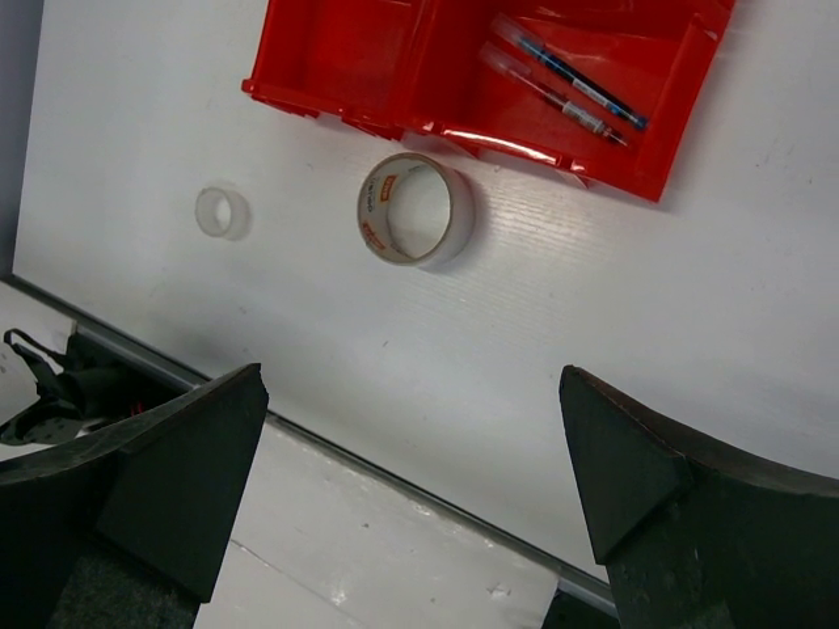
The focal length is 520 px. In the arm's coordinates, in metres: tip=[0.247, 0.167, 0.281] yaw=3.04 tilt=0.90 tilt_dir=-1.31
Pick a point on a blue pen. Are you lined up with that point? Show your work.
Blue pen: at (517, 36)
Where the gripper would land if lowered straight down: (570, 322)
Gap right in the image ≈ -0.039 m
Gap up in the image ≈ 0.213 m
Image right, in the arm's axes = (cos(yaw), sin(yaw)) = (cos(3.04), sin(3.04)) = (-0.995, 0.101)
Image up, in the arm's axes = (-sin(yaw), cos(yaw)) = (-0.101, -0.995)
Move = gap right × image right + gap up × image up = -0.039 × (-0.995, 0.101) + 0.213 × (-0.101, -0.995) = (0.017, -0.216) m
New position = tip + move = (0.247, 0.167) + (0.017, -0.216) = (0.264, -0.049) m
Length of the move = √(0.017² + (-0.216)²) = 0.217 m
Lined up (within 0.02 m)? 0.217 ≥ 0.02, so no
